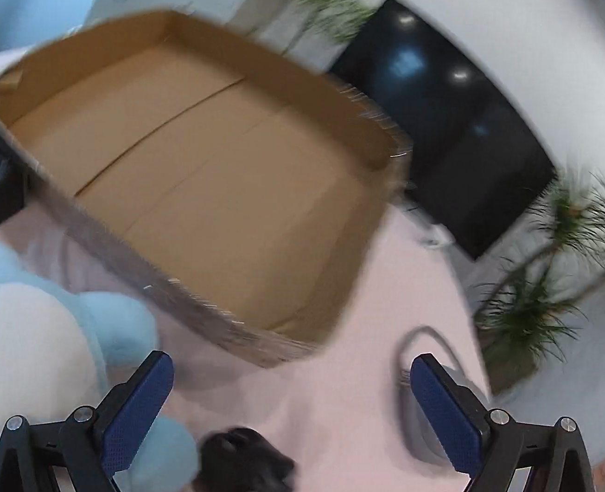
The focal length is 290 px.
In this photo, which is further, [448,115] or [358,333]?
[448,115]

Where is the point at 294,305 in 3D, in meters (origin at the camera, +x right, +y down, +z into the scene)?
(-0.007, 0.047, 0.224)

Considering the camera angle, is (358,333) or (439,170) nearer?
(358,333)

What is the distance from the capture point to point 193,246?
208mm

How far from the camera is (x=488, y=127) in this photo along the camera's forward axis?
91.9cm

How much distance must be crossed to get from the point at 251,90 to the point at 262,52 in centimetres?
6.1

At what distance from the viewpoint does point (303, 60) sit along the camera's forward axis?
1134 millimetres

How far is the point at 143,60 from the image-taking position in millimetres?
306

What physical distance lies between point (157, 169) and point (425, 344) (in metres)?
0.416

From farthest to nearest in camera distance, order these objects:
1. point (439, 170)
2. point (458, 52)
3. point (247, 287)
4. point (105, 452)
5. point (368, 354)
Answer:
point (439, 170)
point (458, 52)
point (368, 354)
point (247, 287)
point (105, 452)

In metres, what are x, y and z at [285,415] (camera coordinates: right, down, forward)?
(-0.012, 0.127, 0.188)

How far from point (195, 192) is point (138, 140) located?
0.291 ft

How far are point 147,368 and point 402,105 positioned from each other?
1156mm

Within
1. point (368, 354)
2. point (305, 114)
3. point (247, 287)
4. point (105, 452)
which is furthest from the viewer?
point (305, 114)

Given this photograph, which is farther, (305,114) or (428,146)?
(428,146)

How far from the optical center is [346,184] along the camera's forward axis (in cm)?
33.9

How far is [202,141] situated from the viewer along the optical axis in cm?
26.6

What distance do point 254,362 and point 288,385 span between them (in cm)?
3.8

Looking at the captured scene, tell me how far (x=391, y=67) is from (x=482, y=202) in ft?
2.276

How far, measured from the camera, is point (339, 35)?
0.998m

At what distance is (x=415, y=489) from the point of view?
18.7 cm

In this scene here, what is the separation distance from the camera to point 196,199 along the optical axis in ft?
0.752

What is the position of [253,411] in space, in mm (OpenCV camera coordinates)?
(-34, 117, 176)
